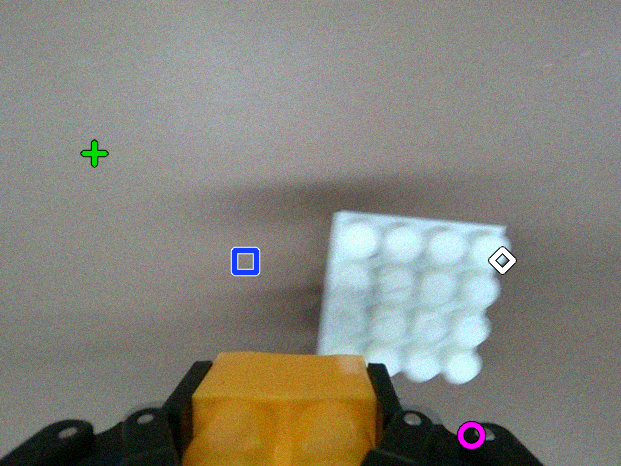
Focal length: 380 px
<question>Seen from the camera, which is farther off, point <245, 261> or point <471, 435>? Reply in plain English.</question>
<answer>From the camera's viewpoint, the farther of point <245, 261> and point <471, 435> is point <245, 261>.</answer>
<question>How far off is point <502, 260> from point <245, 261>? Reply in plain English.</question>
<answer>Measured point to point, point <245, 261> and point <502, 260> are 7.5 in apart.</answer>
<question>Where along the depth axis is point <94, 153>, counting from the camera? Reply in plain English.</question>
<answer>Along the camera's viewing axis, point <94, 153> is 10.1 in out.</answer>
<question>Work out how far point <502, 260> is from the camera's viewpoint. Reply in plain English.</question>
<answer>The camera depth at point <502, 260> is 10.9 in.</answer>
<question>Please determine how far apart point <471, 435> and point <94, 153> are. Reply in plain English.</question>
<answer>Measured point to point, point <471, 435> and point <94, 153> are 10.7 in apart.</answer>
